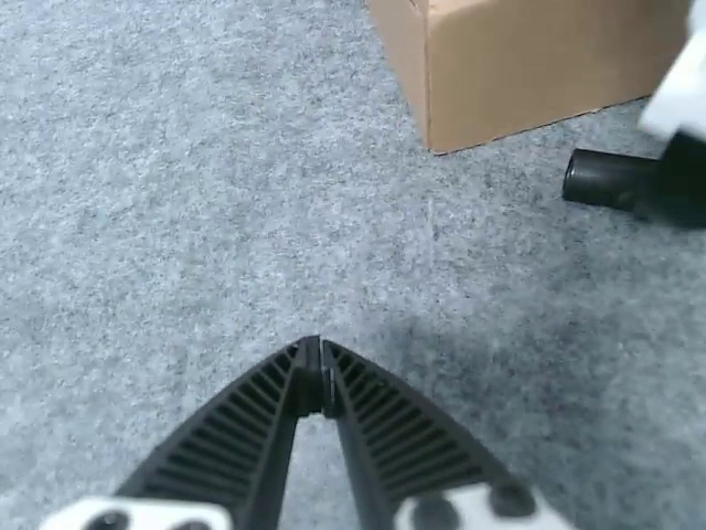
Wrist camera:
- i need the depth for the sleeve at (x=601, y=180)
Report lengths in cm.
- approx. 16.9 centimeters
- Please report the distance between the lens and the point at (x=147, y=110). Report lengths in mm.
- approx. 240 millimeters
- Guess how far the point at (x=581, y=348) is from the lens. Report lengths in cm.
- approx. 16.2 centimeters
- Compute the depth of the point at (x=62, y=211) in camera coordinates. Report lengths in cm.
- approx. 22.3 centimeters
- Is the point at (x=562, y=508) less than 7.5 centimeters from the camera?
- no
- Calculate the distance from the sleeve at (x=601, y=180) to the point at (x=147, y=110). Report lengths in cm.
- approx. 20.1 centimeters
